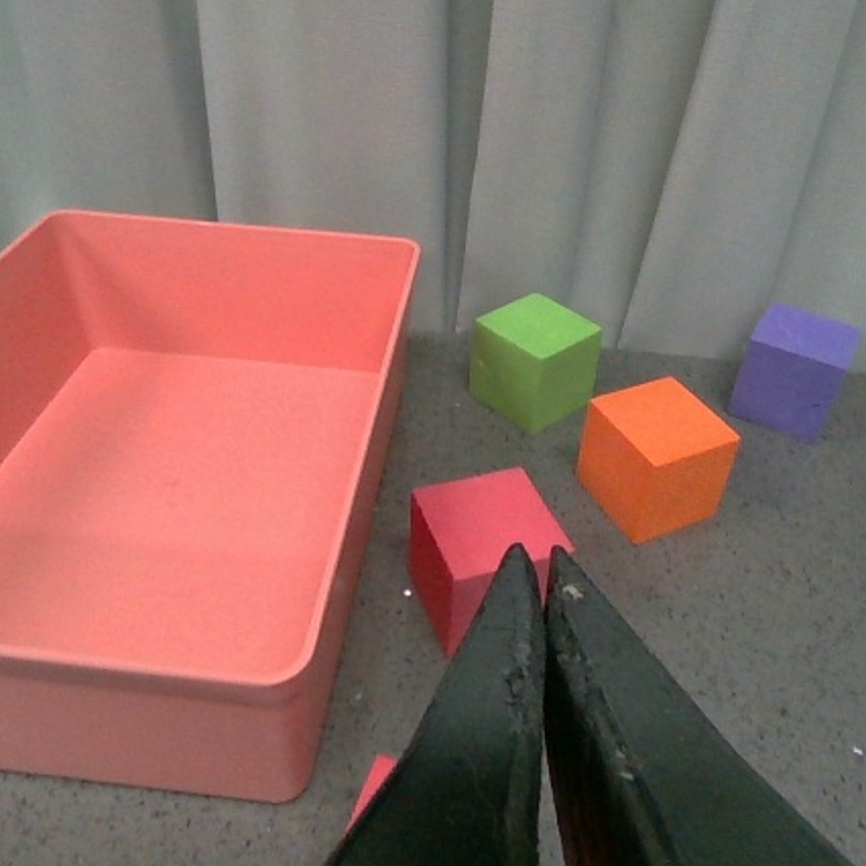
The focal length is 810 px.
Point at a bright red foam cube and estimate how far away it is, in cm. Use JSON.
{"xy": [466, 519], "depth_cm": 37.9}
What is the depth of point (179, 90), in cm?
55.0
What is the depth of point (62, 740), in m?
0.30
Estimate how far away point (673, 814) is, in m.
0.06
